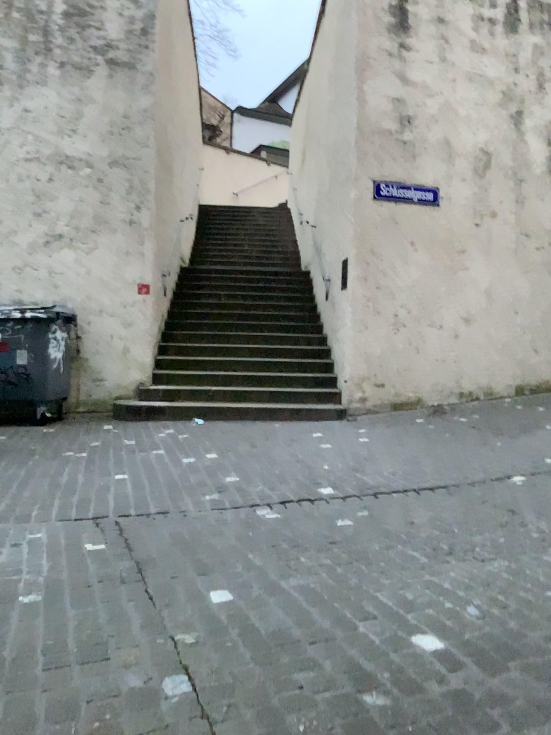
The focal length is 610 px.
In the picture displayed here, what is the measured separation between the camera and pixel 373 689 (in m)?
1.83

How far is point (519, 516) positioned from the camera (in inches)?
148

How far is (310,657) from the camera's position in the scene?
200cm

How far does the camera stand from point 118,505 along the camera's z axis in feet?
12.9

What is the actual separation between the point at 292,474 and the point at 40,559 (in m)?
2.40

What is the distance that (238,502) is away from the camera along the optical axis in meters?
4.12

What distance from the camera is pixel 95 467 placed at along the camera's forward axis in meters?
4.93

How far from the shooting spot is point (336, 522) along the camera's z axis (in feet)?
12.1

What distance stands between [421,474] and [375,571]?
2246mm

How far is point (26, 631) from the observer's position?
2152mm

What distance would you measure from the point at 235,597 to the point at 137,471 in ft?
8.47

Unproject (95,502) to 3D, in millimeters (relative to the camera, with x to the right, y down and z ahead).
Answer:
(-1175, 935, 4000)

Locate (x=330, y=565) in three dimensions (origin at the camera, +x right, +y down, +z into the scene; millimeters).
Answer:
(265, 981, 2912)

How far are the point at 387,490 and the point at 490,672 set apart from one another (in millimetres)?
2542

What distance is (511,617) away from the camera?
92.1 inches

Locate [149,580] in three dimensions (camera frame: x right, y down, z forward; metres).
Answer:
(-0.55, 0.96, 2.67)

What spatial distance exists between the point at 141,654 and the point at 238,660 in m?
0.32
